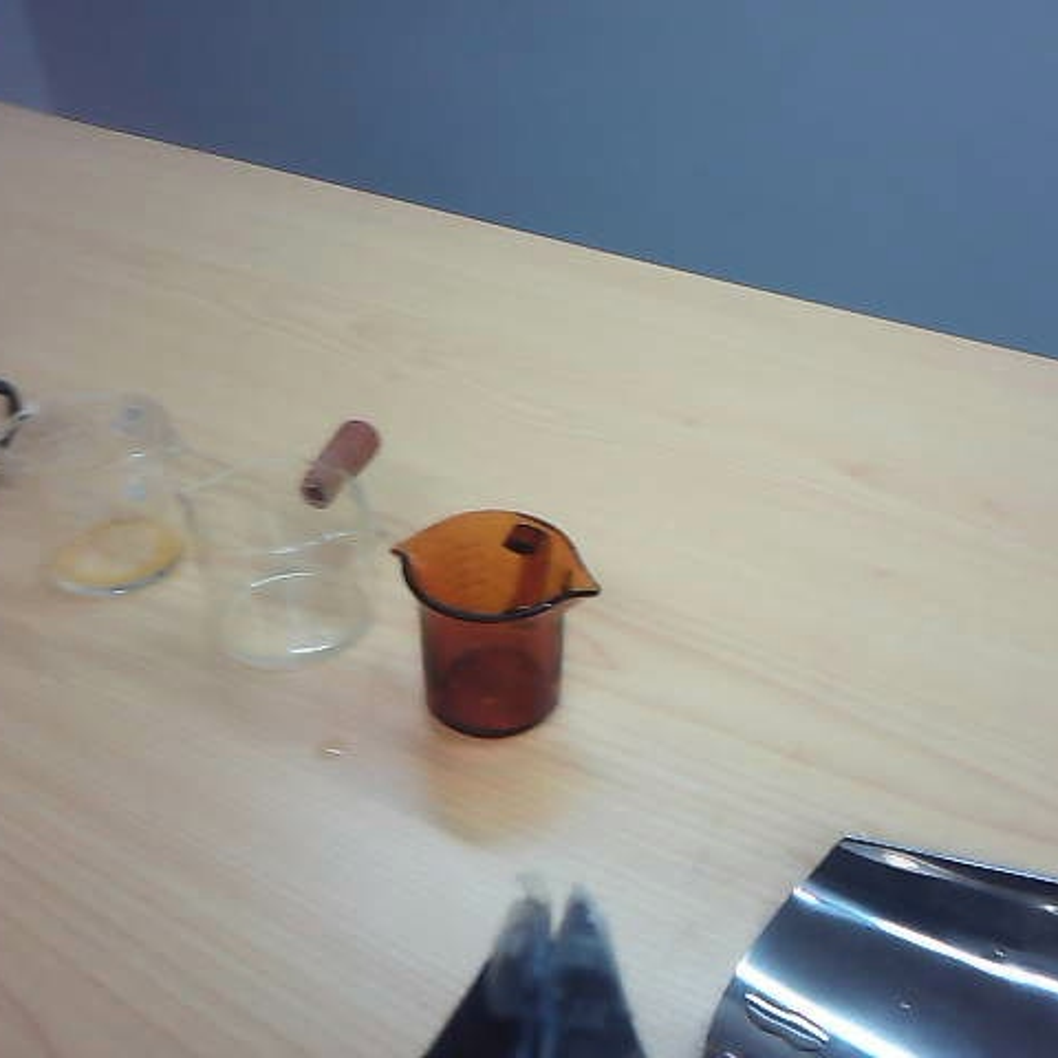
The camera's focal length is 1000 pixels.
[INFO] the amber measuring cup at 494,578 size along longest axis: 8 cm
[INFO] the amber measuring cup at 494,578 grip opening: 5 cm
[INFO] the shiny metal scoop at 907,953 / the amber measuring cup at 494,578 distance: 18 cm
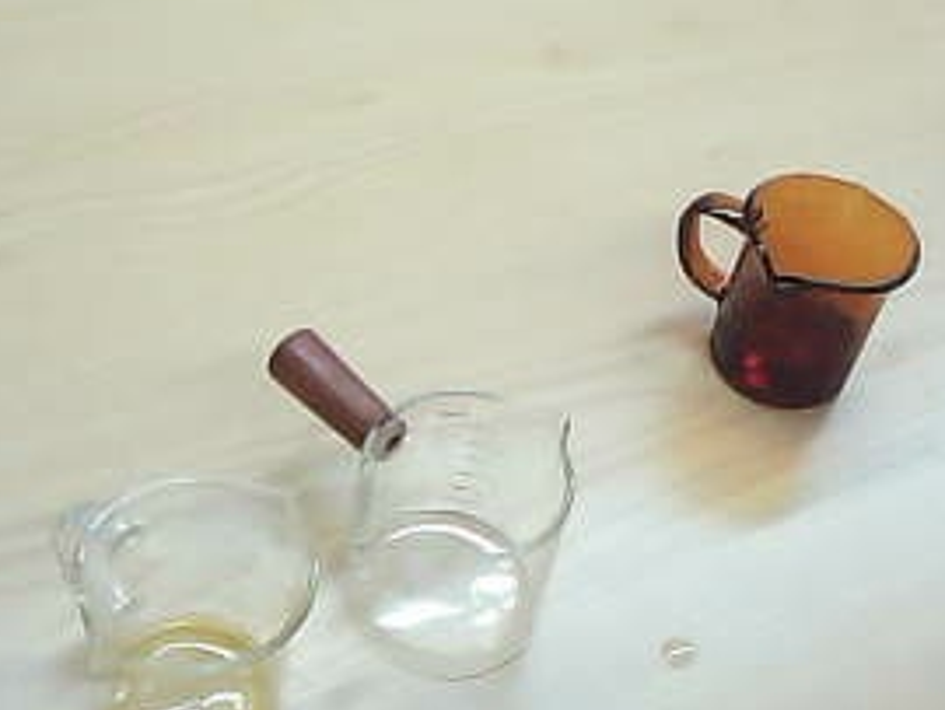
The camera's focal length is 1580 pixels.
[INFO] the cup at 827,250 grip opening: 6 cm
